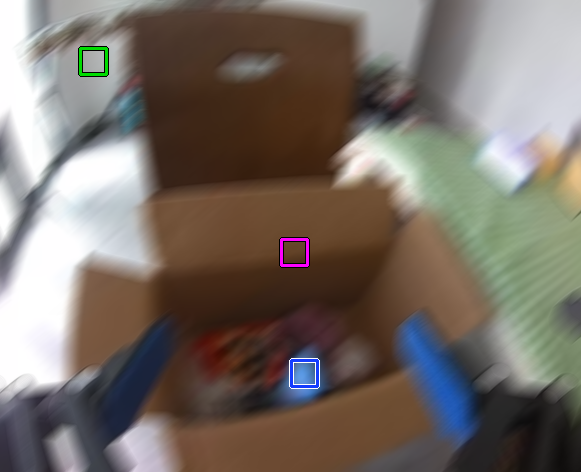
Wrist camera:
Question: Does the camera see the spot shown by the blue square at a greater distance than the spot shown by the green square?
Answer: no

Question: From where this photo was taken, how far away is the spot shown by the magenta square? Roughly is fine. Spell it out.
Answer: thirty-two centimetres

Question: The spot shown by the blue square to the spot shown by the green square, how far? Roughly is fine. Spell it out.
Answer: two hundred fifty-one centimetres

